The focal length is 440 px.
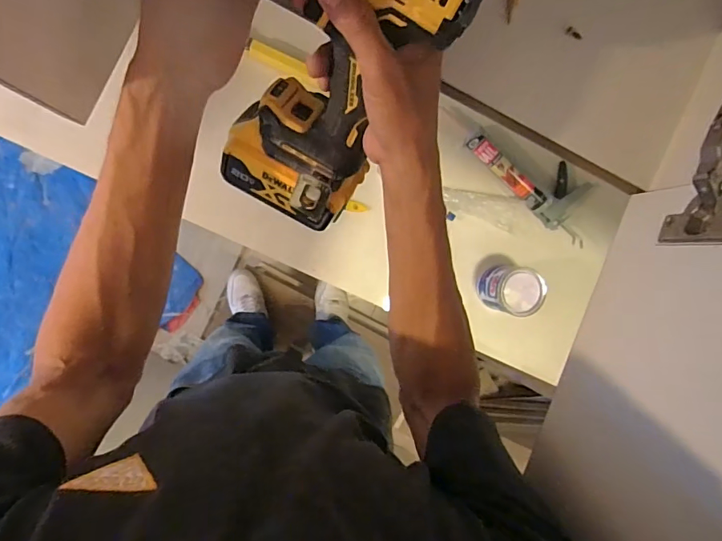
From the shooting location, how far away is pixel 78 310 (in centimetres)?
32.7

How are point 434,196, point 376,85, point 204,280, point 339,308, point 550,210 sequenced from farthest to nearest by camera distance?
1. point 204,280
2. point 339,308
3. point 550,210
4. point 434,196
5. point 376,85

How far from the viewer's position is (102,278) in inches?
12.79

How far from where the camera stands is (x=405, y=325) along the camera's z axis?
39.7 centimetres

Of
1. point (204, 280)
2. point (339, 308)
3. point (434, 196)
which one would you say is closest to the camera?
point (434, 196)

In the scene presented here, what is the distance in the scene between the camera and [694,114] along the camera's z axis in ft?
1.21

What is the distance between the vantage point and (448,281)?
37.4 cm

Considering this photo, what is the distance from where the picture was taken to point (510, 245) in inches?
41.28

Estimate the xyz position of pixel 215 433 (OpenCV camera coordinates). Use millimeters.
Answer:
(-97, 109, 300)

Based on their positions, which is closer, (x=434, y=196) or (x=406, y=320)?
(x=434, y=196)

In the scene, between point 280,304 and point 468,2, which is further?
point 280,304

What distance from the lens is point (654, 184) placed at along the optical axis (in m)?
0.38

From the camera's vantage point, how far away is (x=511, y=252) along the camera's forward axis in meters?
1.05

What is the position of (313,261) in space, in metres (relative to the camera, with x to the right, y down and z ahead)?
(-0.102, -0.020, 0.975)

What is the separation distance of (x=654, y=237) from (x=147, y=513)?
1.242 feet

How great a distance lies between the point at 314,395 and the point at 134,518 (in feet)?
0.78

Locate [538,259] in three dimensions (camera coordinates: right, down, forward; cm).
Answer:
(43.0, -2.6, 106.7)

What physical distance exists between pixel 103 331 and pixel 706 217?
0.44 m

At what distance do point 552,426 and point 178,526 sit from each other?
301 millimetres

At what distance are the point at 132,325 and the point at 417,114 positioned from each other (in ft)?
0.87

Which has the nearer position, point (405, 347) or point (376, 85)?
point (376, 85)

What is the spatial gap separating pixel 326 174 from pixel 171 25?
13.9cm

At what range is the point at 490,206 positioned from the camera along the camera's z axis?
98.6cm
